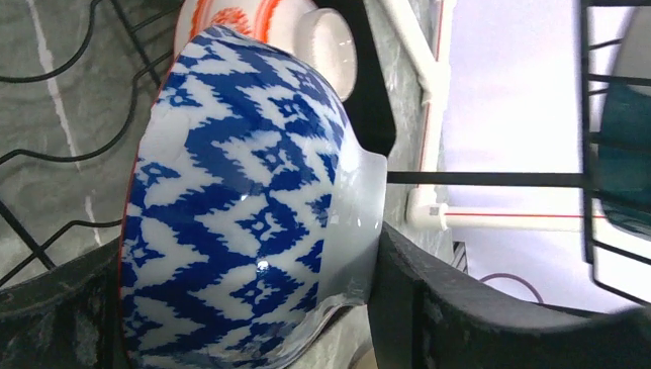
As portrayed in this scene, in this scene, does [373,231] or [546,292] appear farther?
[546,292]

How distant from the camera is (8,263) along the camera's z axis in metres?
0.168

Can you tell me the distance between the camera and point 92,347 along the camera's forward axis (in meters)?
0.080

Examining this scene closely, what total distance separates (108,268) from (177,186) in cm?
2.3

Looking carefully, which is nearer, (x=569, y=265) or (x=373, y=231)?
(x=373, y=231)

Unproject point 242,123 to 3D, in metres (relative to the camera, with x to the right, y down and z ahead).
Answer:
(-0.019, -0.014, 0.097)

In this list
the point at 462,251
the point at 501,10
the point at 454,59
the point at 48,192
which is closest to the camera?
the point at 48,192

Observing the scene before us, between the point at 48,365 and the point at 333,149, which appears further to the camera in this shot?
the point at 333,149

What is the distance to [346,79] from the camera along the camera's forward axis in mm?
240

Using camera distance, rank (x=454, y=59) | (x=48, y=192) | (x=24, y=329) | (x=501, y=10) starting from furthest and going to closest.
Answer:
(x=454, y=59)
(x=501, y=10)
(x=48, y=192)
(x=24, y=329)

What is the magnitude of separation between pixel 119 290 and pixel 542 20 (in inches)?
28.15

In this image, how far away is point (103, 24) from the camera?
0.202m

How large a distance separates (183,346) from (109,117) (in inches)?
5.86

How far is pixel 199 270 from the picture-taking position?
0.301ft

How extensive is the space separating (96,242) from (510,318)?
193mm

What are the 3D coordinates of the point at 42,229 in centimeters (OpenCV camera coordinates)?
(-12.3, 2.0, 17.9)

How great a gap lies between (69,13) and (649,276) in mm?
806

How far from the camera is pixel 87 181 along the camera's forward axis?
19.7 centimetres

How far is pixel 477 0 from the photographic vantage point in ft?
2.244

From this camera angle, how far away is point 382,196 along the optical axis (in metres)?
0.122

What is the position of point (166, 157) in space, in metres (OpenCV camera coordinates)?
(-0.034, -0.006, 0.090)

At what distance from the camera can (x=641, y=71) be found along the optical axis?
0.448 ft

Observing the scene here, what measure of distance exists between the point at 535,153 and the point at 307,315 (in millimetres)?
692
